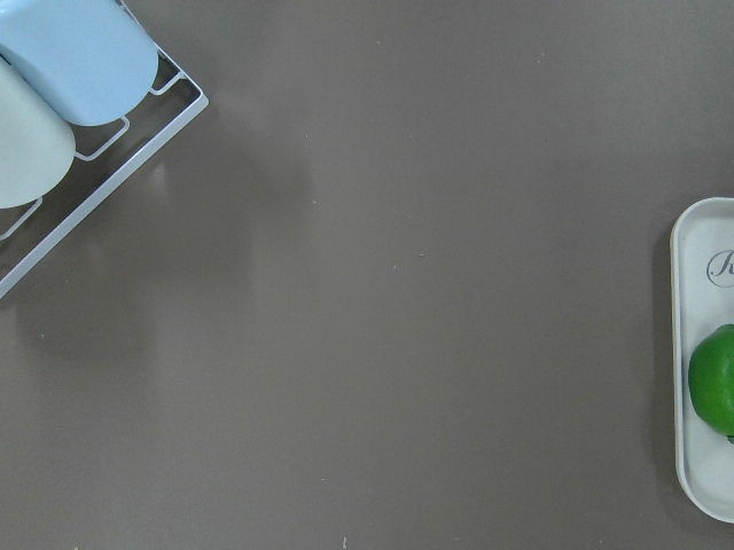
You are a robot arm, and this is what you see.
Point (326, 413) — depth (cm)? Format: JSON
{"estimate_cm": 38}
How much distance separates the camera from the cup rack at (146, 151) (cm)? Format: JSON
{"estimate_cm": 40}
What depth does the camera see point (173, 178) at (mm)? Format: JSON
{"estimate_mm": 408}
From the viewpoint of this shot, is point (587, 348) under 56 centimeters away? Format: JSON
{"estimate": true}
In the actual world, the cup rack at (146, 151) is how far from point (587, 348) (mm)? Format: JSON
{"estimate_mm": 355}
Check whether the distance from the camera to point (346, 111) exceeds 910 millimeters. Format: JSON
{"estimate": false}
